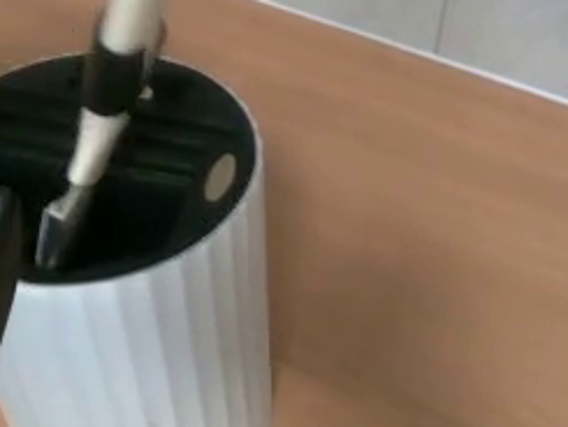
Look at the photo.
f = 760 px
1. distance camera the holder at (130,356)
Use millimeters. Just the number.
307
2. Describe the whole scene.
A white, ribbed container with a black top stands on a wood-toned surface, with a slim, light-coloured tool with a dark band at its opening. Grey tiles are visible behind the surface, and a dark object shows at the left edge.
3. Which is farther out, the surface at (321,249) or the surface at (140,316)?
surface at (321,249)
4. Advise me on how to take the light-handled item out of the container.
Grip it by its light-coloured upper part and lift it straight up while keeping the container steady.
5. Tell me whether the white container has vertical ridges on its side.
Yes, the outside of the white container has vertical ridges.
